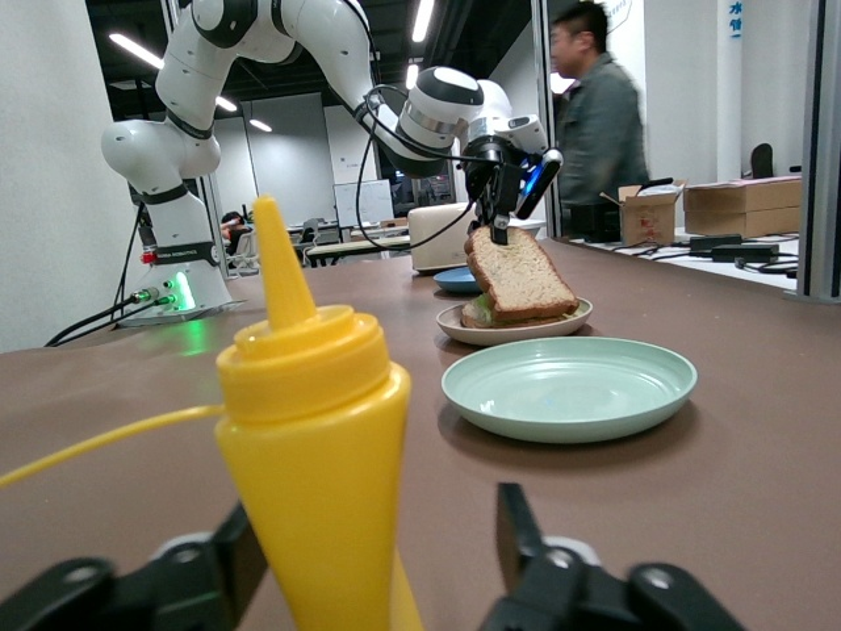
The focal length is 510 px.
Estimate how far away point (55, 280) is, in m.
1.200
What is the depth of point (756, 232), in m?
1.333
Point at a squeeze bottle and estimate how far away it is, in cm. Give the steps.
Position in the image: (313, 388)
Edges: (221, 419), (407, 410)
Span in pixels = √((407 − 221)² + (419 − 410)²) = 186 px
True span ≈ 4.0 cm
Depth = focal length × true span / span in pixels = 510 × 4.0 / 186 = 11.0 cm
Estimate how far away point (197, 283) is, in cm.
106.7
